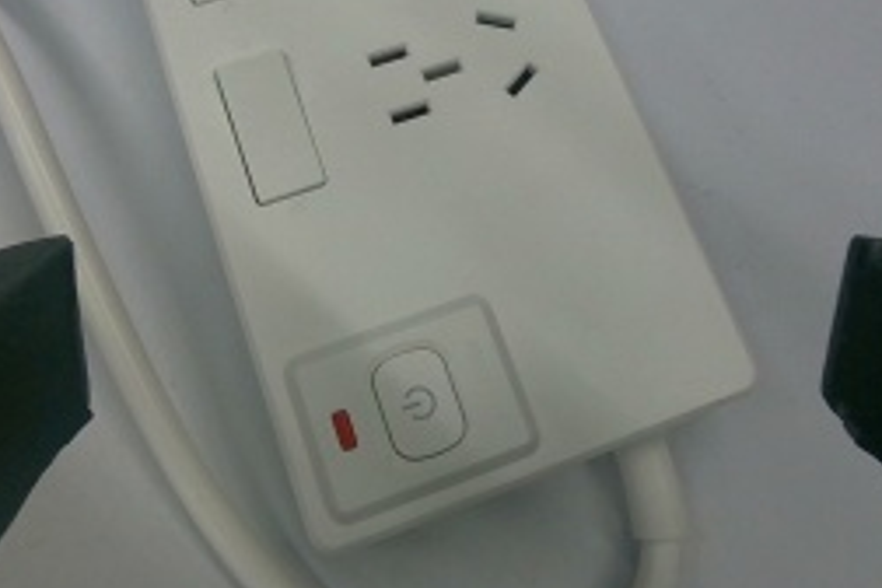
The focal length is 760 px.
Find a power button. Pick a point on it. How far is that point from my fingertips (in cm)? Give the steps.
Where the fingertips would meet: pixel (440, 257), depth ≈ 11.2 cm
Power button: pixel (418, 407), depth ≈ 13.0 cm
Forward = object depth - fingertip depth = 13.0 - 11.2 = 1.8 cm
Right of the fingertips ≈ -0.2 cm
Down from the fingertips ≈ 2.7 cm
Straight-line distance = √(forward² + right² + down²) = √(1.8² + (-0.2)² + 2.7²) = 3.3 cm
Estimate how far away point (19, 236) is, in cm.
16.4
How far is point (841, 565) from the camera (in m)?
0.150
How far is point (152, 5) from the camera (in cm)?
15.2
